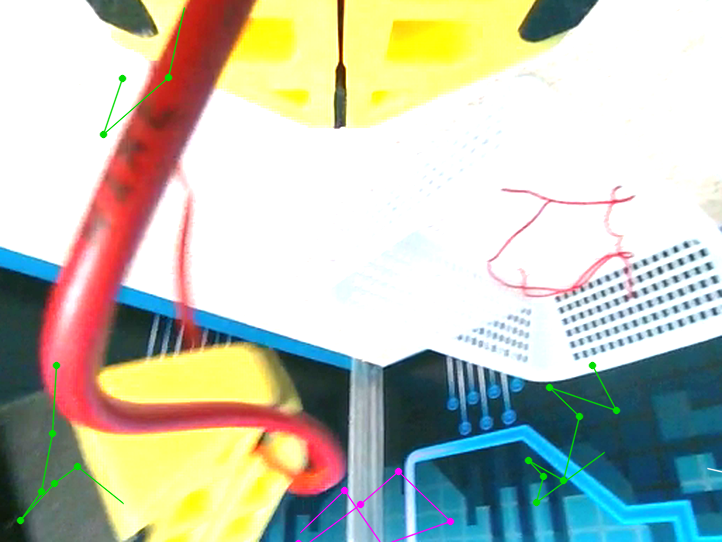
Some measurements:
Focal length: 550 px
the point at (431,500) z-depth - 29.6 in
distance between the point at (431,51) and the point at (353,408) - 33.6 in
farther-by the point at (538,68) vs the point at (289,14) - 12.9 in
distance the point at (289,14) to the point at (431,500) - 30.7 in
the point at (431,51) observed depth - 2.9 in
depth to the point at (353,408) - 35.0 in
